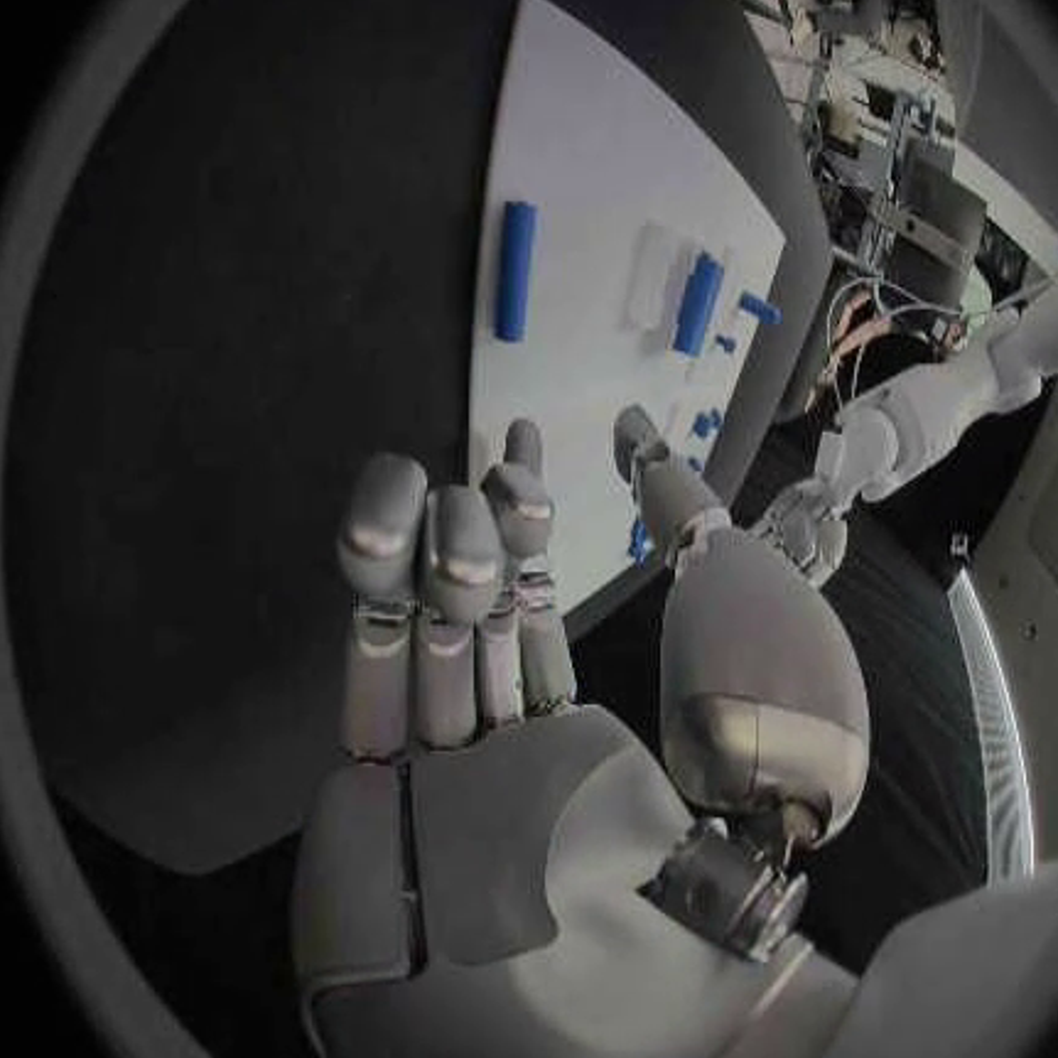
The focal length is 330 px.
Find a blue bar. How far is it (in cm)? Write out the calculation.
Pixel: (516, 271)
Edges: (507, 342), (521, 203)
Span in the image = √((521 - 507)² + (342 - 203)²) = 140 px
True span ≈ 4.9 cm
Distance from the camera = focal length × true span / span in the image = 330 × 4.9 / 140 = 11.6 cm
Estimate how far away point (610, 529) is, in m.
0.355
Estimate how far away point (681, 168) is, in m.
0.165
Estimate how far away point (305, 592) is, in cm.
14.7
